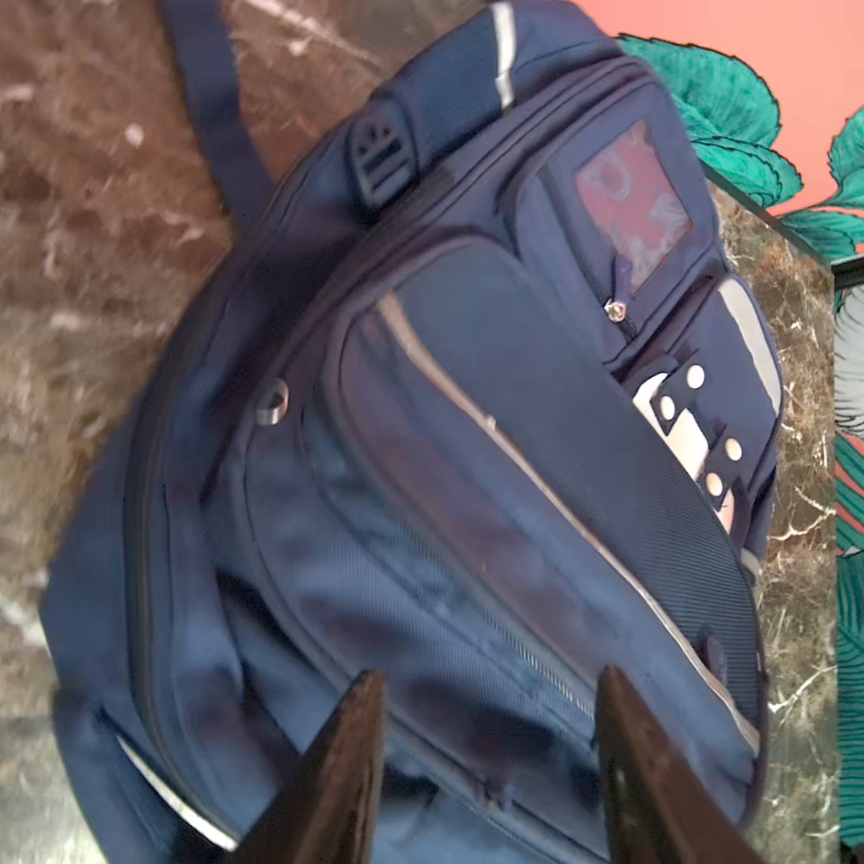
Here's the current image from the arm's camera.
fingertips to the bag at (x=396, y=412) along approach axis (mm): 73
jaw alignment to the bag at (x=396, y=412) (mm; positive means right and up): (-26, 23)
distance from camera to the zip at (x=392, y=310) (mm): 157
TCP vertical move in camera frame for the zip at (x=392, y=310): up
